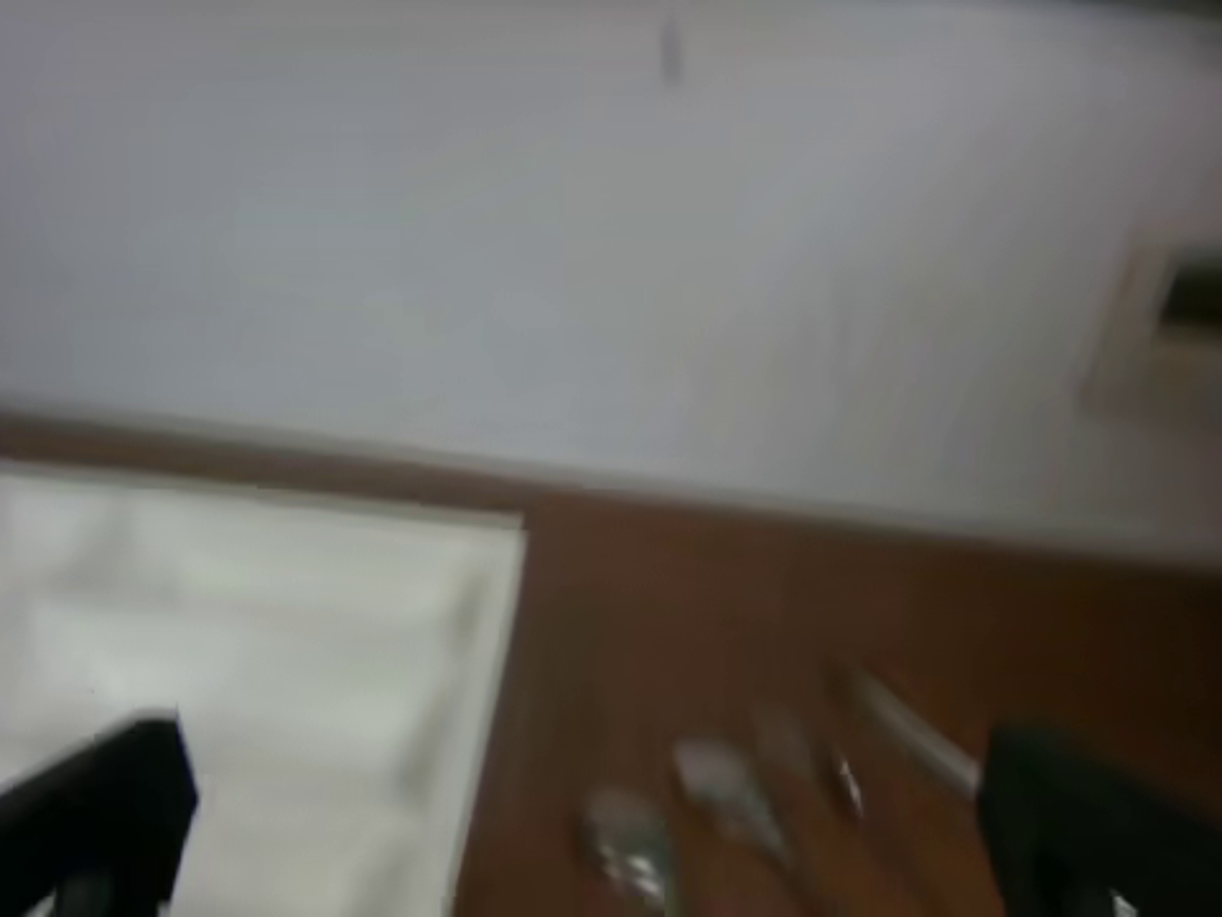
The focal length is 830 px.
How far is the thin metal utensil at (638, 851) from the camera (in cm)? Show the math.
Actual size ≈ 3.6 cm
Opposite edges: (606, 873), (668, 832)
Size in pixels = √((668 - 606)² + (873 - 832)²) = 74 px
Depth = focal length × actual size / size in pixels = 830 × 3.6 / 74 = 40.4 cm
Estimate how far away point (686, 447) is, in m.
0.687
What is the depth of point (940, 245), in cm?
58.8
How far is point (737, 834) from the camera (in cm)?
40.7
